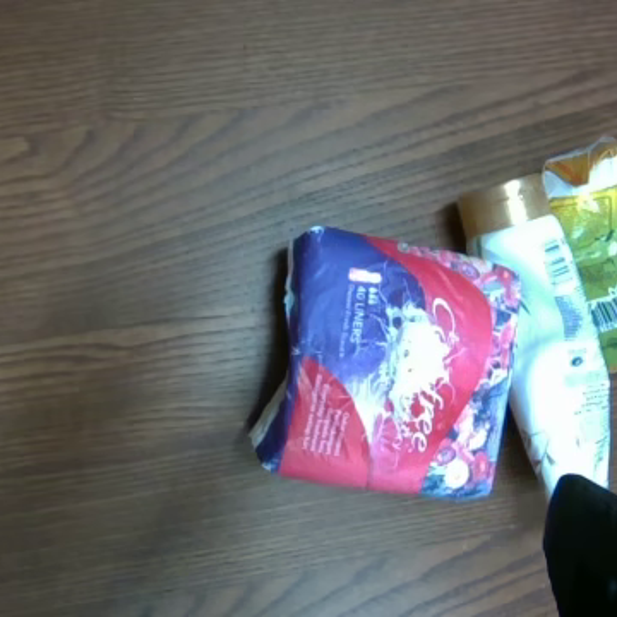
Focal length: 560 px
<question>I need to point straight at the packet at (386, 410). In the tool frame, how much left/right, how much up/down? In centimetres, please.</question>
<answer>Move 7.0 centimetres right and 9.5 centimetres down.</answer>
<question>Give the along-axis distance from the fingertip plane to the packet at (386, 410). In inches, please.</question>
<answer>That'd be 6.2 inches.</answer>
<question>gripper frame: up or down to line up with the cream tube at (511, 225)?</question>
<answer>Shift down.</answer>
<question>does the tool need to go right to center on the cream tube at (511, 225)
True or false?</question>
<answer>True</answer>
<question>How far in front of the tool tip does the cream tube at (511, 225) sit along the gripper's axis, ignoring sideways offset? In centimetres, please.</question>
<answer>Around 23.2 centimetres forward.</answer>
